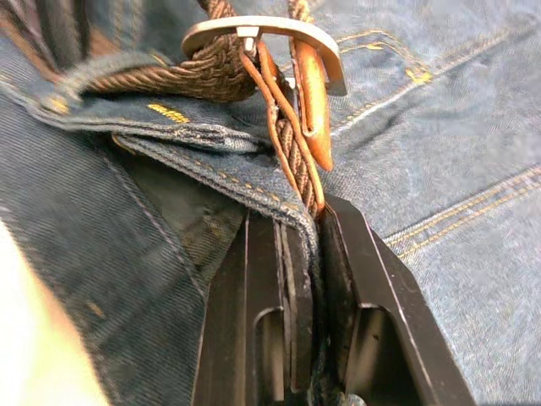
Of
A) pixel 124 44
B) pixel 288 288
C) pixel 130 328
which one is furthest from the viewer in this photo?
pixel 124 44

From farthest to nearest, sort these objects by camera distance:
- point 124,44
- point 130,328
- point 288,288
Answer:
point 124,44, point 130,328, point 288,288

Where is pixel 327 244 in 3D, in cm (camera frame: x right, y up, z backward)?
(1.2, -1.0, -7.1)

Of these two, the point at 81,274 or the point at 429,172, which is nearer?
the point at 81,274

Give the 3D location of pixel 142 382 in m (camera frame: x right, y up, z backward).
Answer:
(-0.031, -0.044, -0.080)

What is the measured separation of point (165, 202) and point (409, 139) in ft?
0.328

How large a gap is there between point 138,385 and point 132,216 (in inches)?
1.78

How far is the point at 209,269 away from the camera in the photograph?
0.315 ft

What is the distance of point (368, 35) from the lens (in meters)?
0.165

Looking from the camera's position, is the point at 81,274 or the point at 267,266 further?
the point at 81,274

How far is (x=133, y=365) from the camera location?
0.081 meters

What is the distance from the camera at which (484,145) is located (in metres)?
0.152

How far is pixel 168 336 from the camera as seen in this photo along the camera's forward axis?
86mm

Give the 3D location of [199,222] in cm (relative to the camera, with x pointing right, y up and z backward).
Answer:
(-2.2, -0.7, -10.4)

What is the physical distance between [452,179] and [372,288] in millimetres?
97

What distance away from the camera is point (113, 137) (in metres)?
0.091

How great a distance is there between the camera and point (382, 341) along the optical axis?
0.188 feet

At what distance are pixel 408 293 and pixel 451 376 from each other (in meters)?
0.015

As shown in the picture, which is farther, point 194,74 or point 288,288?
point 194,74

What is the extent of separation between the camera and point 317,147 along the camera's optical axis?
83 mm

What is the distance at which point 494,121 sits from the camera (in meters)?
0.160

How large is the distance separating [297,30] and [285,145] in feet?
0.092

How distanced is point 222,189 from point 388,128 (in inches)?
3.48
